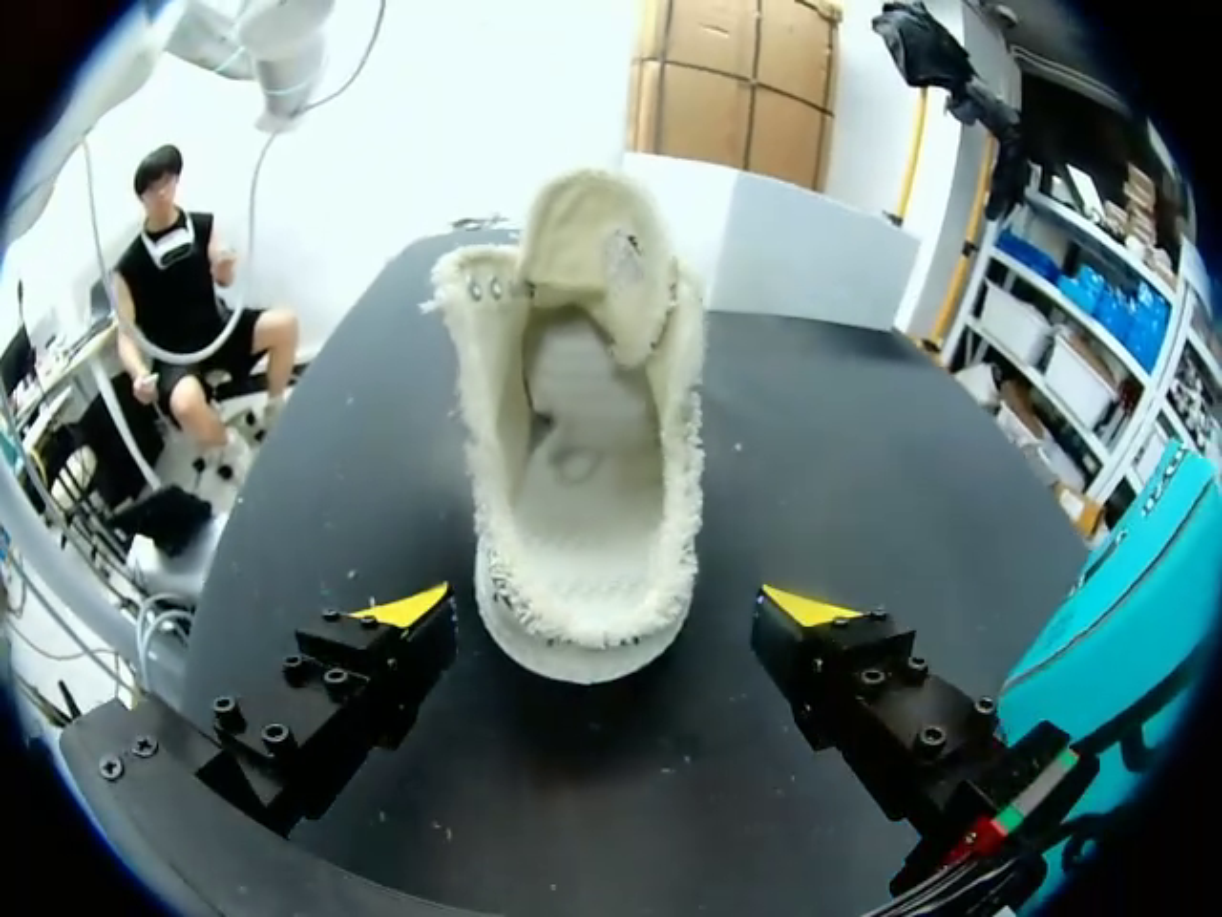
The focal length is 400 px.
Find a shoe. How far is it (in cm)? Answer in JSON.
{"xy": [548, 463], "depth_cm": 18.1}
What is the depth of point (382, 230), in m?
1.196
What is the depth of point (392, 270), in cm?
42.8
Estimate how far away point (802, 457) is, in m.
0.218
